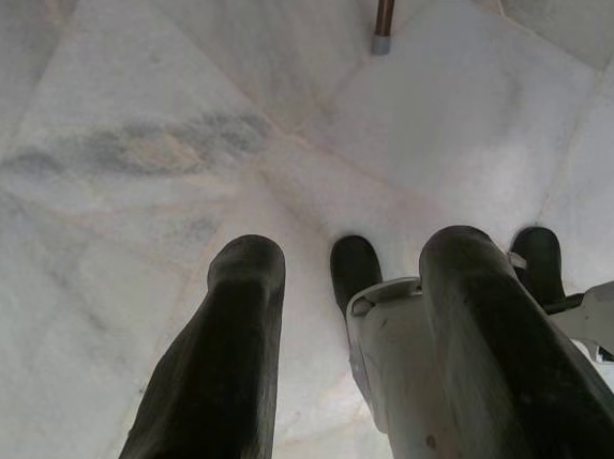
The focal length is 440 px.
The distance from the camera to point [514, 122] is 59.7 centimeters.
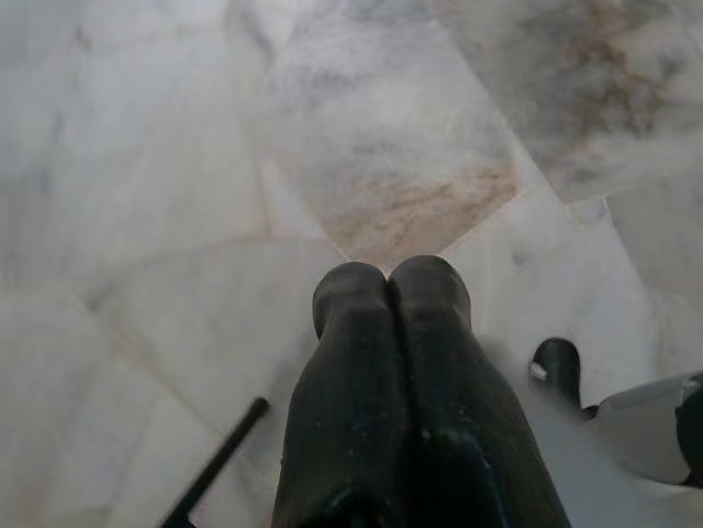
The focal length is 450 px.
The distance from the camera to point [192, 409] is 63.1 centimeters.
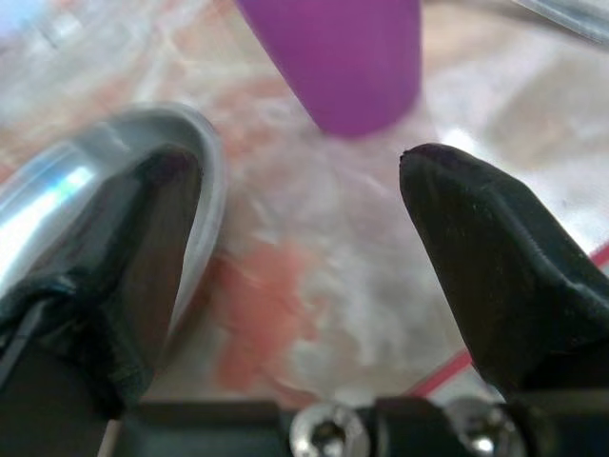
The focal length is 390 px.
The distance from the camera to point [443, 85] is 17.7 centimeters.
